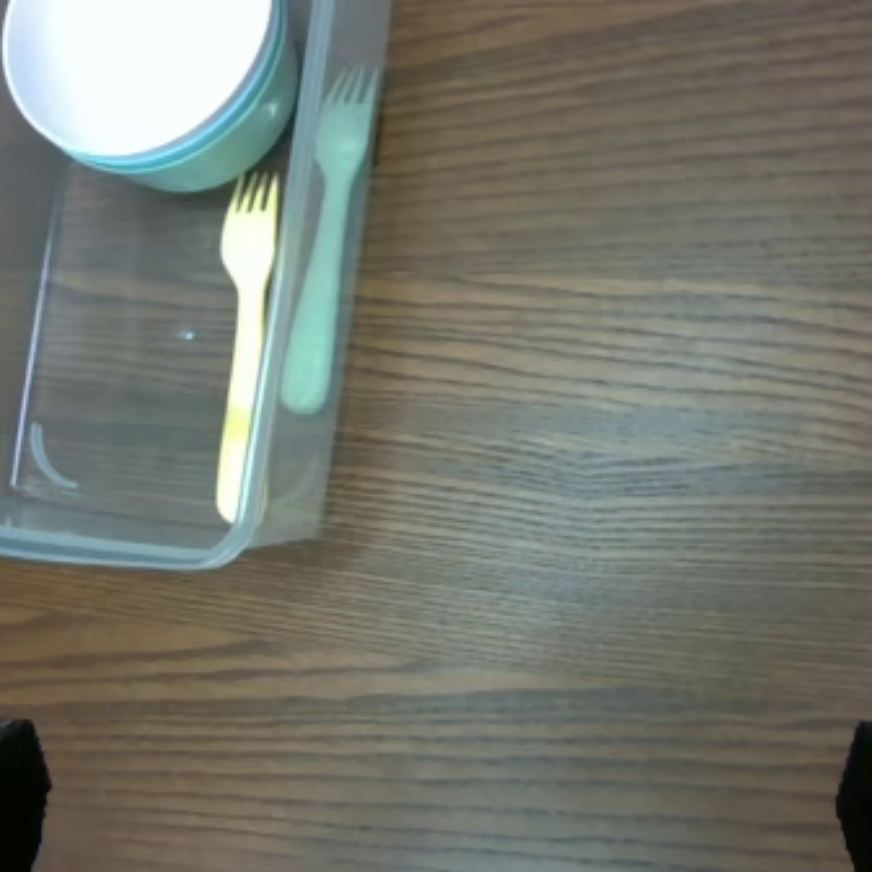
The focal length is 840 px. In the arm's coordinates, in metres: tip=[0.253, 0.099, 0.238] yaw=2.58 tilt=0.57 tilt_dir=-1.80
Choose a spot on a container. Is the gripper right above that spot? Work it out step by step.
Container: at (14, 423)
Going straight down, the gripper lands at: (558, 612)
Gap right in the image ≈ -0.259 m
Gap up in the image ≈ 0.085 m
Image right, in the arm's axes = (cos(yaw), sin(yaw)) = (cos(2.58), sin(2.58)) = (-0.846, 0.533)
Image up, in the arm's axes = (-sin(yaw), cos(yaw)) = (-0.533, -0.846)
Move = gap right × image right + gap up × image up = -0.259 × (-0.846, 0.533) + 0.085 × (-0.533, -0.846) = (0.174, -0.210) m
Goal = tip + move = (0.253, 0.099) + (0.174, -0.210) = (0.427, -0.111) m
Distance to move = √(0.174² + (-0.210)²) = 0.273 m
Lined up (within 0.02 m)? 0.273 ≥ 0.02, so no
